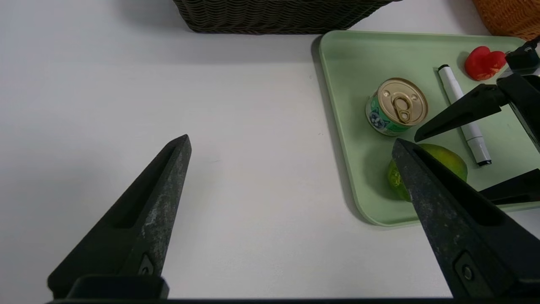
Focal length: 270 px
Operator: How wide does the hand have to open to take the tin can at (396, 106)? No need to be exact. Write numbers in words.
Robot: Seventy-five millimetres
Operator: How far does the camera sit from the tin can at (396, 106)? No need to be exact. Write numbers in words.
Robot: Three hundred eighteen millimetres
Operator: distance camera the dark basket at (212, 16)
No need to be exact. Write numbers in words.
Robot: Three hundred fourteen millimetres
